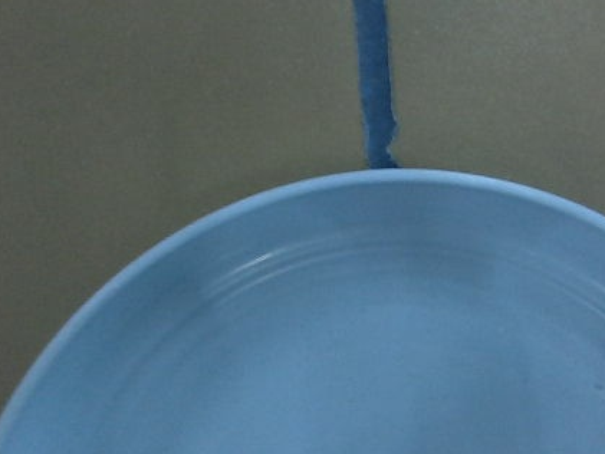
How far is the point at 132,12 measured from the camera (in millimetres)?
194

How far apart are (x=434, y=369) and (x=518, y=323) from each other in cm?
2.4

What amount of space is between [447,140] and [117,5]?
10.2 cm

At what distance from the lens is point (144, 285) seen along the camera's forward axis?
0.154 meters

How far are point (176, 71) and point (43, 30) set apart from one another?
40 millimetres

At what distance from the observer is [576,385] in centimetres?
16.2

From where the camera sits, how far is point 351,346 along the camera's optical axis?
0.169 m

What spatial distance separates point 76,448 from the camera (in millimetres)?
159

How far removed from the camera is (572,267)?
0.158 meters

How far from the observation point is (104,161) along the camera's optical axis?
0.187m

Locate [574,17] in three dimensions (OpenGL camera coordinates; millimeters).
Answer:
(76, 59, -181)

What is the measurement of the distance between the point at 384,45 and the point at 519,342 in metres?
0.089

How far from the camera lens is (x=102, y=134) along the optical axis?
18.9 centimetres

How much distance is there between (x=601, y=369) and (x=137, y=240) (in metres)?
0.125

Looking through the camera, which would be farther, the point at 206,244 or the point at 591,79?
the point at 591,79

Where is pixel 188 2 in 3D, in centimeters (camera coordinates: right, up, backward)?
(-3.2, 6.4, -19.3)

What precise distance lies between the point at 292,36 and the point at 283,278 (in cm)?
6.9

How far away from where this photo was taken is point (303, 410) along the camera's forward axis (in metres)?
0.169

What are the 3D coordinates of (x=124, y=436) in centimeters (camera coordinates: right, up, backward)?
(-4.3, -5.0, -16.5)
